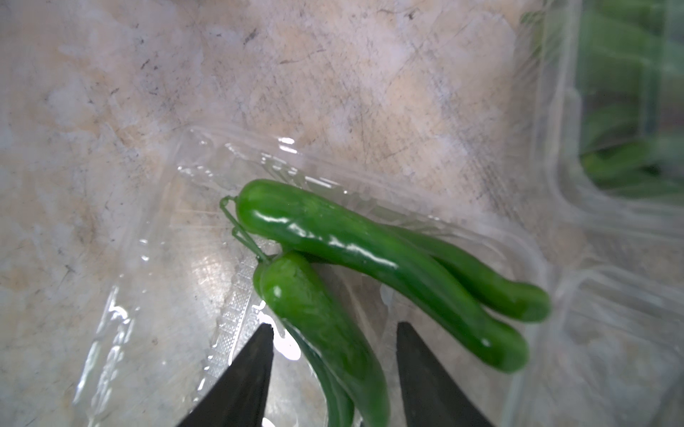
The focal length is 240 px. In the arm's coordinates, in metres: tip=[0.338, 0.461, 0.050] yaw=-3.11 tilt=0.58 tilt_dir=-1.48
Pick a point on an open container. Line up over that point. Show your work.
Open container: pixel (166, 295)
Going straight down, the gripper lands at: (335, 340)
Offset right in the picture ≈ -0.095 m
Offset up in the picture ≈ 0.006 m
Picture right, in the arm's axes = (cos(yaw), sin(yaw)) = (cos(-3.11), sin(-3.11)) = (-1.000, -0.032)
Picture up, in the arm's axes = (-sin(yaw), cos(yaw)) = (0.032, -1.000)
Move = offset right × picture right + offset up × picture up = -0.095 × (-1.000, -0.032) + 0.006 × (0.032, -1.000) = (0.095, -0.003) m
New position = tip + move = (0.338, 0.461) + (0.095, -0.003) = (0.433, 0.458) m
Length of the move = √(0.095² + (-0.003)²) = 0.095 m
Lined up before the move (within 0.02 m)? 0.095 ≥ 0.02, so no
